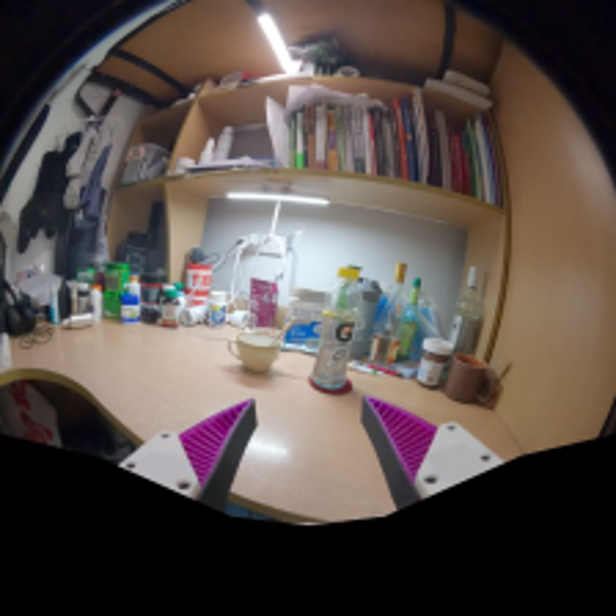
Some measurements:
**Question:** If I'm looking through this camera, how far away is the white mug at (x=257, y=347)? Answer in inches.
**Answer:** 18.2 in

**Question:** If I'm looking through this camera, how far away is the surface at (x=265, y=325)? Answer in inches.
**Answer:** 31.8 in

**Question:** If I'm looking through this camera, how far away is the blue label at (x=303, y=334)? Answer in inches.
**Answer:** 28.1 in

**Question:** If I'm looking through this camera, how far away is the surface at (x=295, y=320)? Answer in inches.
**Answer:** 27.6 in

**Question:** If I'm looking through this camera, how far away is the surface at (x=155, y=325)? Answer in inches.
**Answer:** 23.9 in

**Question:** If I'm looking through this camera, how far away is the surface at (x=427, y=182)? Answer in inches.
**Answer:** 18.7 in

